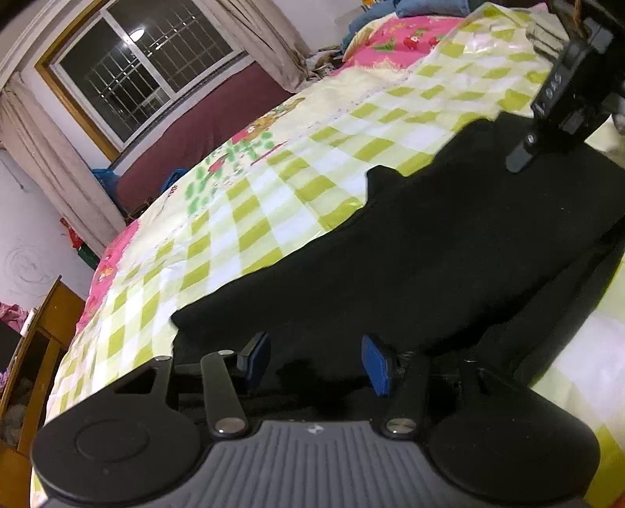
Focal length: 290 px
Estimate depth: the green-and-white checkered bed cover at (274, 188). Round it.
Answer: Roughly 19 in
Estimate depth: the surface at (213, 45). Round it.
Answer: Roughly 69 in
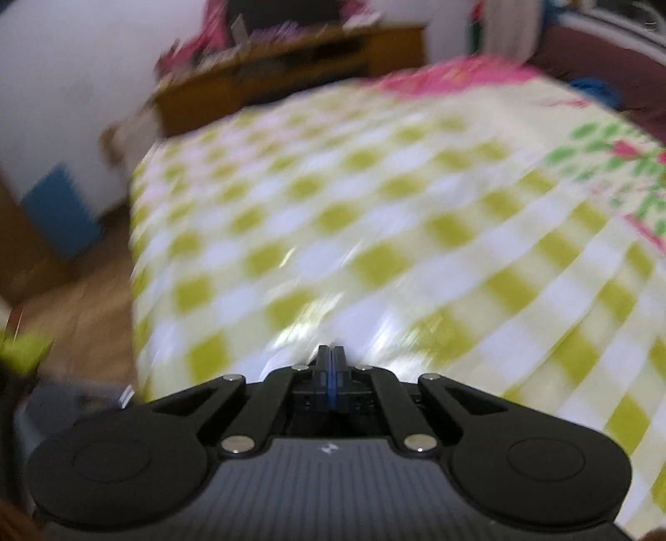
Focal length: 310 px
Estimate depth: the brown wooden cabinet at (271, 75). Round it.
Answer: Roughly 43 in
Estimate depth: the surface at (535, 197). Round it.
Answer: Roughly 15 in
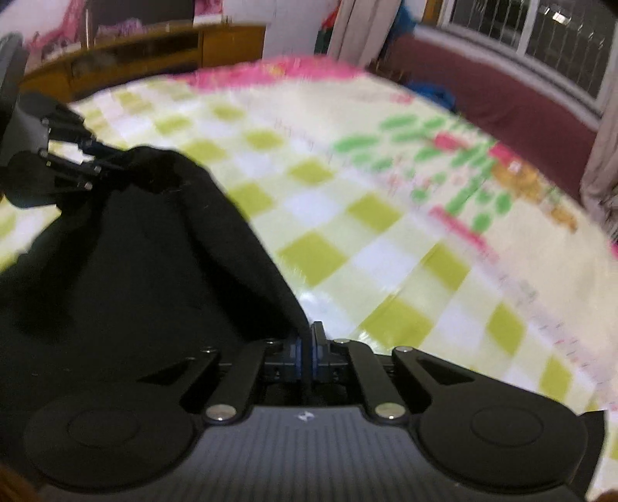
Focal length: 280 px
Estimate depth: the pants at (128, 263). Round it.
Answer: Roughly 8 in
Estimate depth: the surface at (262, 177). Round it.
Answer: Roughly 15 in
